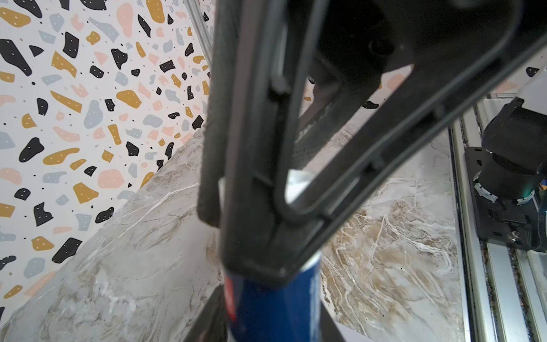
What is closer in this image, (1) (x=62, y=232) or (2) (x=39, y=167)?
(2) (x=39, y=167)

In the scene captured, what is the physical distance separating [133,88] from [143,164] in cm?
19.7

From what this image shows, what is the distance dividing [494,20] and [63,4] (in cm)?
68.4

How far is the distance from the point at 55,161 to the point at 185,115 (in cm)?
36.7

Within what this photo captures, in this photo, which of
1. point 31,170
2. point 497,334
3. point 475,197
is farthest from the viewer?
point 31,170

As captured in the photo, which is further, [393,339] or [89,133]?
[89,133]

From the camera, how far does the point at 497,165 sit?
34.0cm

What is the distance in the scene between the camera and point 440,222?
1.194ft

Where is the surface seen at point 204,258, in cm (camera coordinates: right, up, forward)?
(-13.2, -15.5, 40.3)

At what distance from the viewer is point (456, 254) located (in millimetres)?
326

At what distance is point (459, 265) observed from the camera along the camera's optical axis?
0.316 metres

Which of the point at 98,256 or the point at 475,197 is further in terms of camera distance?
the point at 98,256

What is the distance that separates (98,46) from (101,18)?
6.1cm

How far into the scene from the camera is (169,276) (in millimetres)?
392

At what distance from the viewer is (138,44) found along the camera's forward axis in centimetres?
57.7

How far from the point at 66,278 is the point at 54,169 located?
0.218 m

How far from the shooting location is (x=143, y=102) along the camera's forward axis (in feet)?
1.990

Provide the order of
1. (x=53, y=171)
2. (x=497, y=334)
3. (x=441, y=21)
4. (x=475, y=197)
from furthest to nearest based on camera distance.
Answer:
(x=53, y=171) → (x=475, y=197) → (x=497, y=334) → (x=441, y=21)

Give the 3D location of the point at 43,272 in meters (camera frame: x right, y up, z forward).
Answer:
(-0.508, -0.208, 0.453)

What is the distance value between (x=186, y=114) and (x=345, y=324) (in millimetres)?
705

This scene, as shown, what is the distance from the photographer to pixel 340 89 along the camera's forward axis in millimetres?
83

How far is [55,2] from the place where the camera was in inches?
16.88

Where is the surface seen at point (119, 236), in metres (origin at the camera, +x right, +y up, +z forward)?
(-0.359, -0.141, 0.488)
